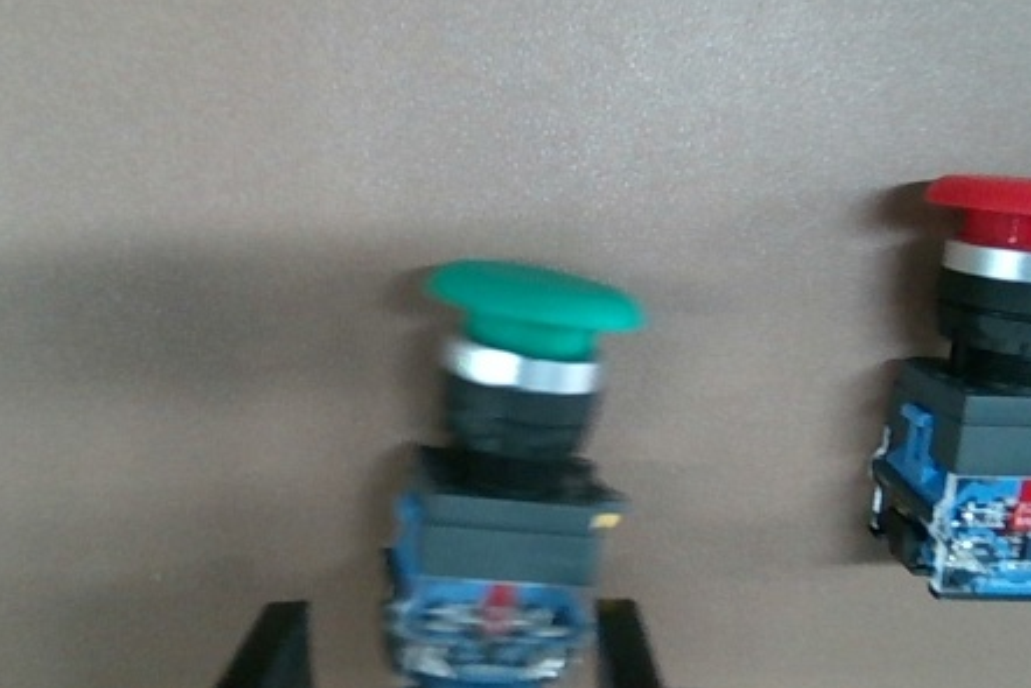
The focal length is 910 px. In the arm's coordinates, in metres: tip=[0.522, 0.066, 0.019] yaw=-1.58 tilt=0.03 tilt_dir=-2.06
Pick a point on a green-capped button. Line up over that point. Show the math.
Green-capped button: at (528, 311)
Going straight down, the gripper lands at: (449, 644)
Error right in the picture ≈ 0.014 m
Error up in the picture ≈ 0.061 m
Picture right, in the arm's axes = (cos(yaw), sin(yaw)) = (cos(-1.58), sin(-1.58)) = (-0.009, -1.000)
Picture up, in the arm's axes = (-sin(yaw), cos(yaw)) = (1.000, -0.009)
Move = error right * picture right + error up * picture up = 0.014 * (-0.009, -1.000) + 0.061 * (1.000, -0.009) = (0.061, -0.015) m
Goal = tip + move = (0.522, 0.066) + (0.061, -0.015) = (0.583, 0.051) m
Distance to move = sqrt(0.061^2 + (-0.015)^2) = 0.063 m
Lined up before the move (within 0.02 m)? 0.063 >= 0.02, so no
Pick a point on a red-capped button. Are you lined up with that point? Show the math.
Red-capped button: at (1020, 213)
Going straight down, the gripper lands at: (449, 644)
Error right in the picture ≈ 0.098 m
Error up in the picture ≈ 0.077 m
Picture right, in the arm's axes = (cos(yaw), sin(yaw)) = (cos(-1.58), sin(-1.58)) = (-0.009, -1.000)
Picture up, in the arm's axes = (-sin(yaw), cos(yaw)) = (1.000, -0.009)
Move = error right * picture right + error up * picture up = 0.098 * (-0.009, -1.000) + 0.077 * (1.000, -0.009) = (0.076, -0.099) m
Goal = tip + move = (0.522, 0.066) + (0.076, -0.099) = (0.598, -0.033) m
Distance to move = sqrt(0.076^2 + (-0.099)^2) = 0.125 m
Lined up (within 0.02 m)? 0.125 >= 0.02, so no
